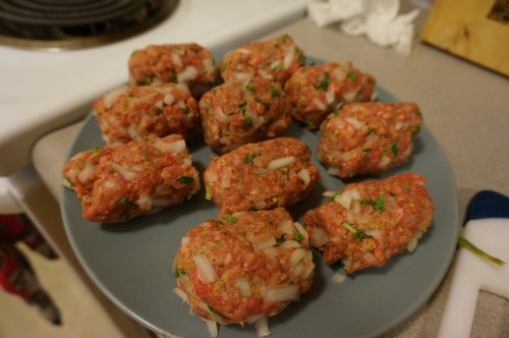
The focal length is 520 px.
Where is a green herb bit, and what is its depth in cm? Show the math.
Location: (478, 250)
Opposite edges: (458, 238), (504, 265)
Size in pixels = √((504 − 458)² + (265 − 238)²) = 53 px
Real size ≈ 3.1 cm
Distance from the camera = focal length × real size ÷ size in pixels = 520 × 3.1 ÷ 53 = 30.4 cm
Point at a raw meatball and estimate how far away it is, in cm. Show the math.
Location: (243, 267)
Opposite edges: (177, 284), (308, 249)
Size in pixels = √((308 − 177)² + (284 − 249)²) = 136 px
Real size ≈ 6.9 cm
Distance from the camera = focal length × real size ÷ size in pixels = 520 × 6.9 ÷ 136 = 26.4 cm
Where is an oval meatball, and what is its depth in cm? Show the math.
Location: (131, 178)
Opposite edges: (70, 187), (194, 168)
Size in pixels = √((194 − 70)² + (187 − 168)²) = 125 px
Real size ≈ 7.3 cm
Distance from the camera = focal length × real size ÷ size in pixels = 520 × 7.3 ÷ 125 = 30.4 cm
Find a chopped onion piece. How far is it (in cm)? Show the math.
Location: (283, 293)
Opposite edges: (266, 296), (297, 290)
Size in pixels = √((297 − 266)² + (296 − 290)²) = 32 px
Real size ≈ 1.6 cm
Distance from the camera = focal length × real size ÷ size in pixels = 520 × 1.6 ÷ 32 = 26.0 cm
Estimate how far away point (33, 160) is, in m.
0.355
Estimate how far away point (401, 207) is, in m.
0.297
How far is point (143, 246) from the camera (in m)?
0.301
